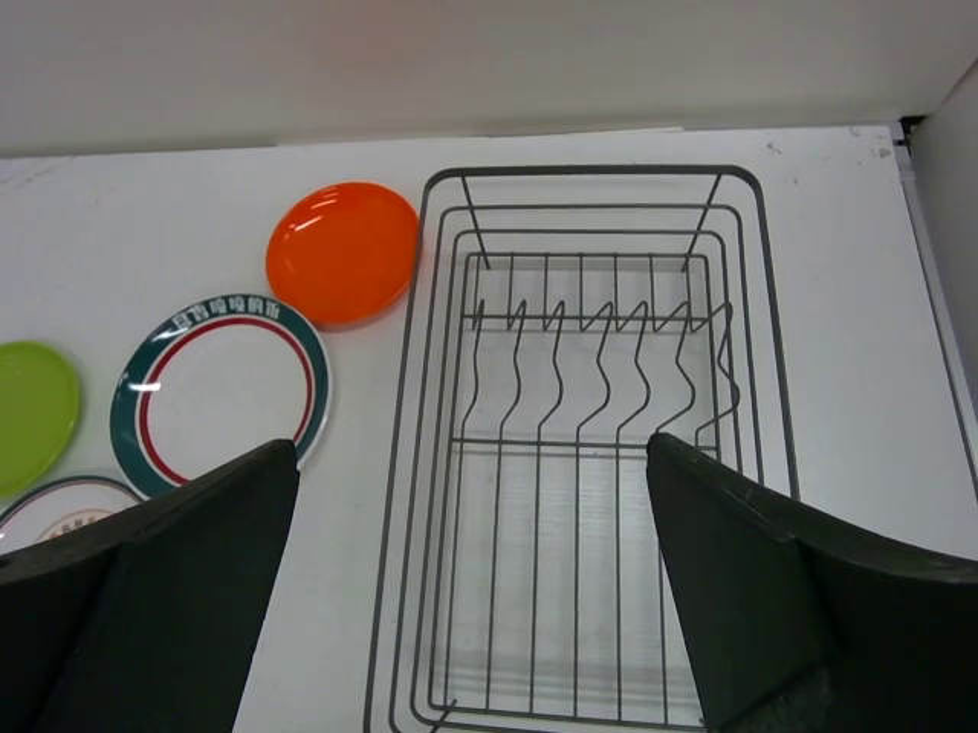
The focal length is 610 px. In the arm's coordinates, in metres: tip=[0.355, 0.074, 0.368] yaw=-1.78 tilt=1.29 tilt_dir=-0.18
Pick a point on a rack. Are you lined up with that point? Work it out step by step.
Rack: at (592, 309)
Where the gripper would land, going straight down: (533, 575)
Offset right in the picture ≈ 0.059 m
Offset up in the picture ≈ 0.221 m
Picture right, in the arm's axes = (cos(yaw), sin(yaw)) = (cos(-1.78), sin(-1.78)) = (-0.208, -0.978)
Picture up, in the arm's axes = (-sin(yaw), cos(yaw)) = (0.978, -0.208)
Move = offset right × picture right + offset up × picture up = 0.059 × (-0.208, -0.978) + 0.221 × (0.978, -0.208) = (0.204, -0.104) m
Goal = tip + move = (0.355, 0.074) + (0.204, -0.104) = (0.559, -0.030) m
Length of the move = √(0.204² + (-0.104)²) = 0.229 m
Lined up (within 0.02 m)? 0.229 ≥ 0.02, so no
